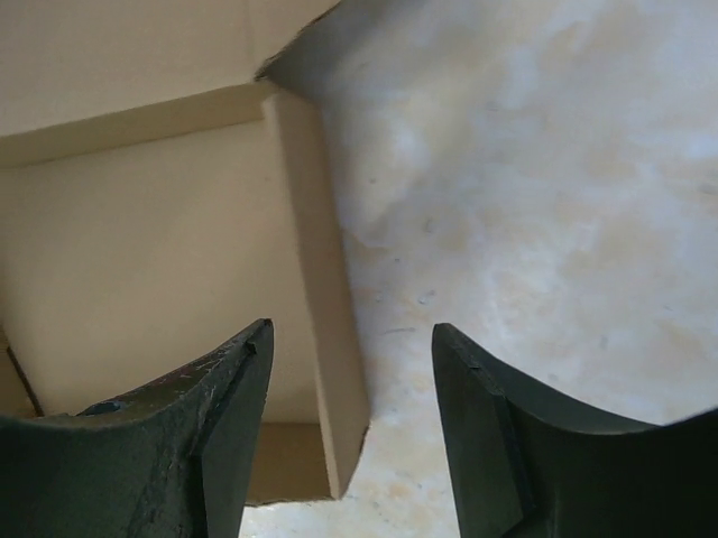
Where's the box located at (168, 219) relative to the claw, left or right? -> left
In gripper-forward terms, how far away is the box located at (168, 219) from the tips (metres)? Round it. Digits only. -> 0.10
